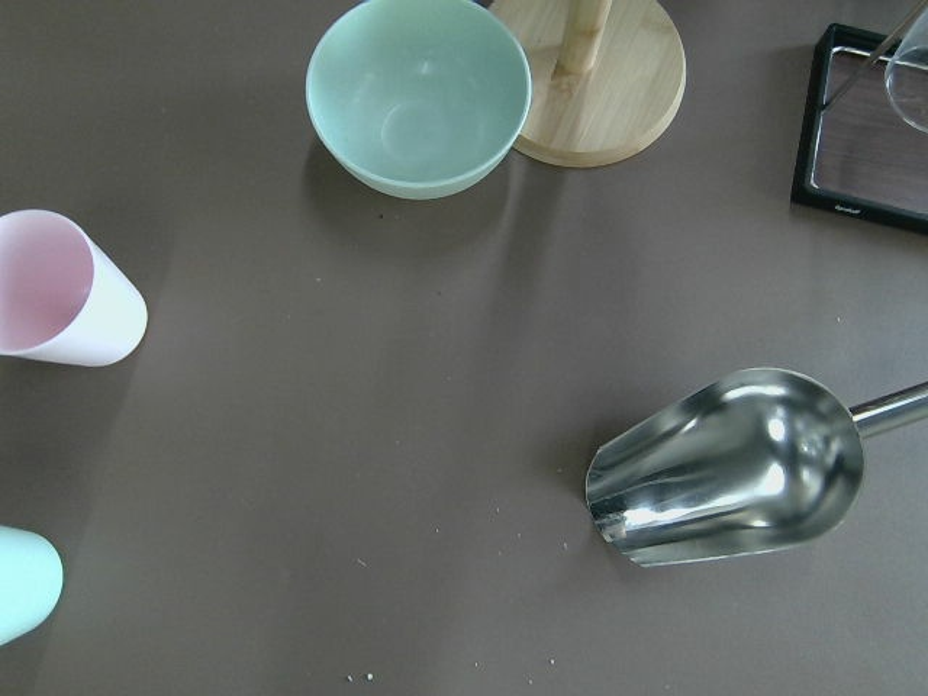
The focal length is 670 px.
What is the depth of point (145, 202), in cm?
44.3
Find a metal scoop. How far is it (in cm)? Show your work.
Position in the image: (748, 467)
Edge pixels: (747, 371), (771, 550)
Apparent size = sqrt((771 - 747)**2 + (550 - 371)**2) = 181 px
Actual size ~ 9.9 cm
Depth = focal length * actual size / apparent size = 670 * 9.9 / 181 = 36.6 cm
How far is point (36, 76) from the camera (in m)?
0.464
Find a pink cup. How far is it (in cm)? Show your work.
Position in the image: (63, 282)
Edge pixels: (73, 222), (73, 363)
Apparent size = 363 - 222 = 141 px
Actual size ~ 7.8 cm
Depth = focal length * actual size / apparent size = 670 * 7.8 / 141 = 37.1 cm
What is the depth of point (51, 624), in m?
0.379
